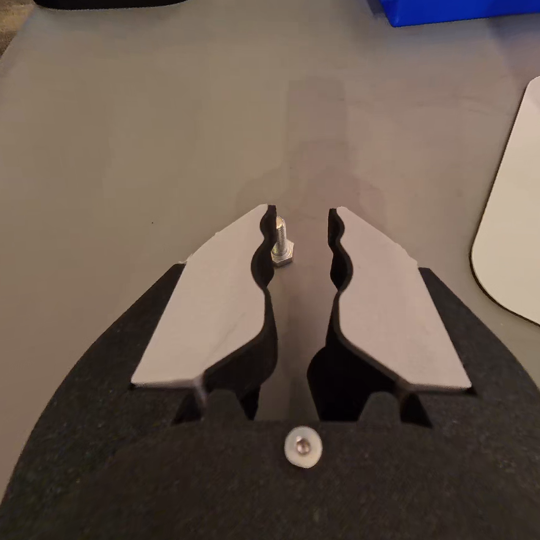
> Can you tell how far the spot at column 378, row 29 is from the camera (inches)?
10.4 inches, roughly.
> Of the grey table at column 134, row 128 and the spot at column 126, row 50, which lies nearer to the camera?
The grey table at column 134, row 128 is nearer.
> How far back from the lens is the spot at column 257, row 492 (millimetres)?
Somewhere near 49 millimetres.
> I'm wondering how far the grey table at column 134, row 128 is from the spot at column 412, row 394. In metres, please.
About 0.262 metres.
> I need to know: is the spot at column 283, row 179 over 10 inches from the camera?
no
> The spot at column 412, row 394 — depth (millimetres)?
Maybe 62 millimetres.
